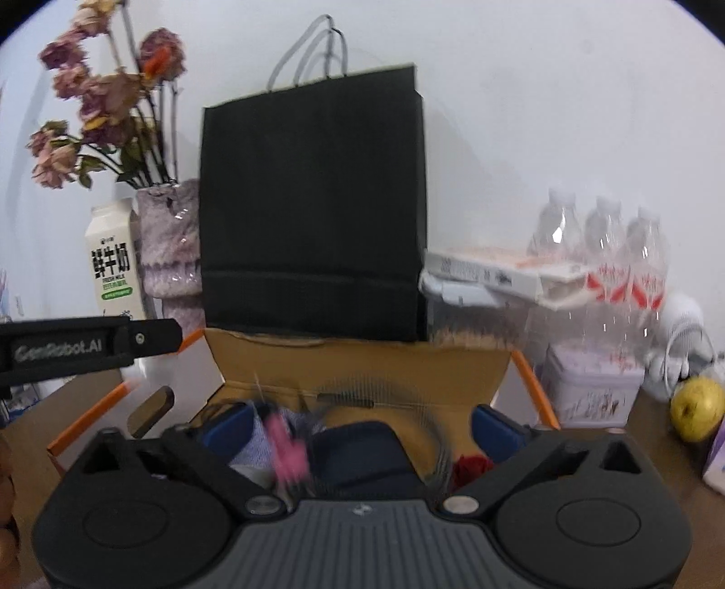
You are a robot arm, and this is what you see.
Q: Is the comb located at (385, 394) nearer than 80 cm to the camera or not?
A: yep
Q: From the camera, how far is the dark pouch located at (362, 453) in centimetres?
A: 22.9 cm
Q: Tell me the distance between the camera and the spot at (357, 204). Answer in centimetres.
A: 29.0 cm
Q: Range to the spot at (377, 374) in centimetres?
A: 32.5 cm
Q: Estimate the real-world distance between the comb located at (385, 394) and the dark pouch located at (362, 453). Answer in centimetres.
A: 10.7 cm
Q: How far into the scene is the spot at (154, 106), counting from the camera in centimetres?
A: 26.2 cm
